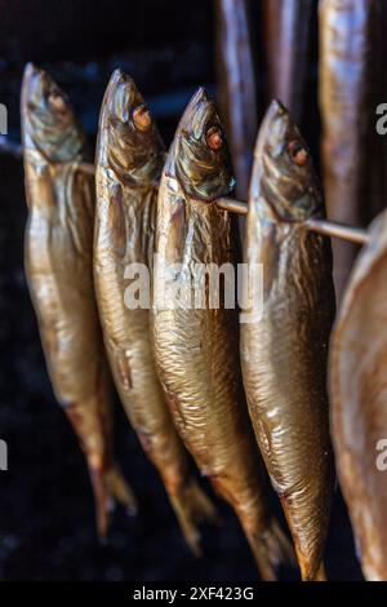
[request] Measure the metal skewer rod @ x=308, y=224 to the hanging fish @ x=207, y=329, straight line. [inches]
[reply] Just about 3.6 in.
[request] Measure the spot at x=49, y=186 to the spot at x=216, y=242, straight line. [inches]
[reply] Just about 5.1 in.
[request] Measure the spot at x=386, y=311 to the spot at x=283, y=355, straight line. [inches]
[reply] Just about 3.1 in.
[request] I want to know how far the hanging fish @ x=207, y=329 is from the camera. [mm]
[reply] 607 mm or so.
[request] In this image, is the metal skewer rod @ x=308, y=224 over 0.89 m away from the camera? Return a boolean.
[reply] false
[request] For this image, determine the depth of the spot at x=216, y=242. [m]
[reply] About 0.594 m from the camera.
